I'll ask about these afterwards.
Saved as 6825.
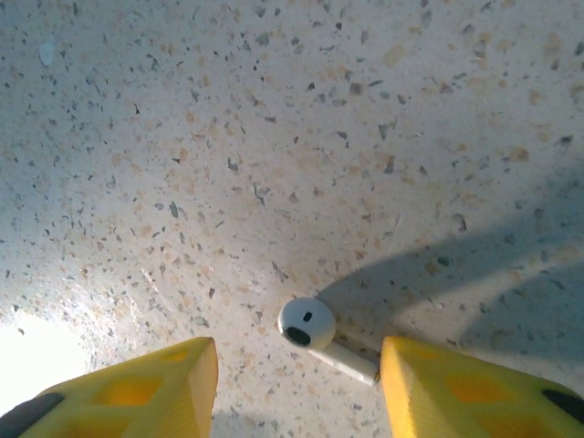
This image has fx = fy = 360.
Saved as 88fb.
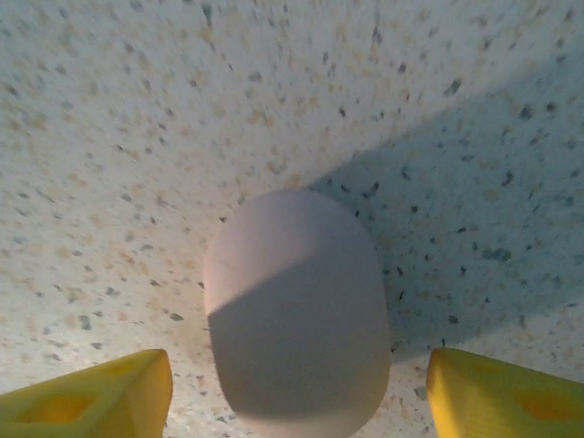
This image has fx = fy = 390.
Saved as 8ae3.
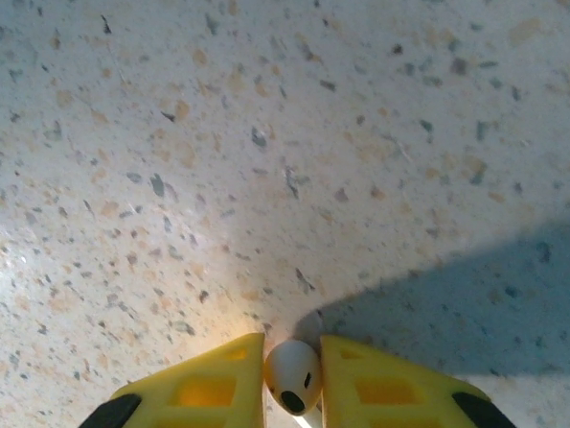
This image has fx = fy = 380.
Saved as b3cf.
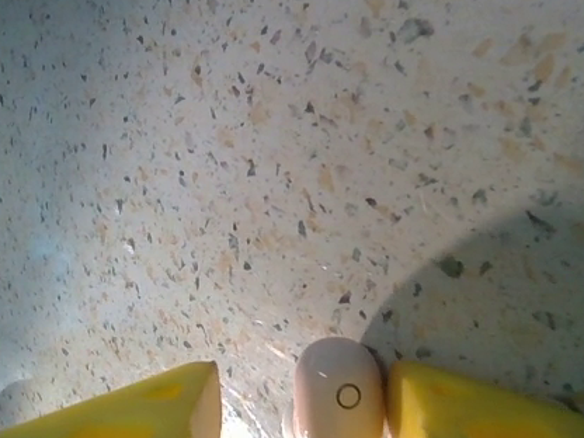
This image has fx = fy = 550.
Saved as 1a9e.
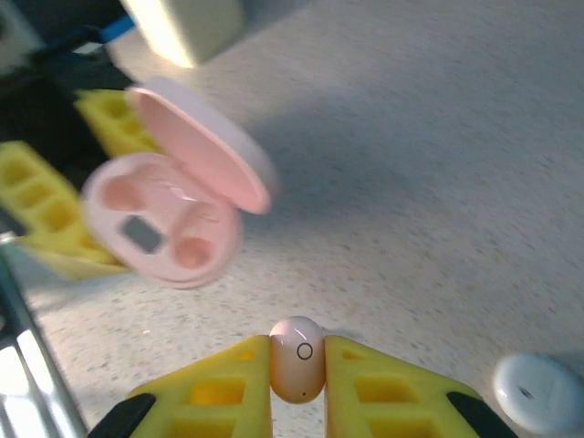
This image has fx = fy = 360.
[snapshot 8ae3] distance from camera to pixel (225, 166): 8.2 cm
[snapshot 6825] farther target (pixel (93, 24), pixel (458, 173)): pixel (93, 24)
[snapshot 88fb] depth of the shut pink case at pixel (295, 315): 8.5 cm
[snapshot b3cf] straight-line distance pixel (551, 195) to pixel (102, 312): 13.8 cm
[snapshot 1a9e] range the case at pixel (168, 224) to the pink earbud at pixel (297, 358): 6.9 cm
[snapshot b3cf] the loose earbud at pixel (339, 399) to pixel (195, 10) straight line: 8.3 cm
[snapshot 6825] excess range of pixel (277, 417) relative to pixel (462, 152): 3.3 cm
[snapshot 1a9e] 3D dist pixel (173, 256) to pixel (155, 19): 44.3 cm
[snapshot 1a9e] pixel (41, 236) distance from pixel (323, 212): 24.9 cm
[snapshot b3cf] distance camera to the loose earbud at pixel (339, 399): 9.4 cm
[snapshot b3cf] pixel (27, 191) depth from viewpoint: 19.3 cm
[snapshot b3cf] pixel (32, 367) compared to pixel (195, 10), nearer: pixel (195, 10)
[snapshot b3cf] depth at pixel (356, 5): 8.8 cm
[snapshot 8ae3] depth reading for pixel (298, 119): 7.7 cm
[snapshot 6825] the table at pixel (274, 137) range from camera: 9.9 cm
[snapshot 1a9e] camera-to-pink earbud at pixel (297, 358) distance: 8.6 cm
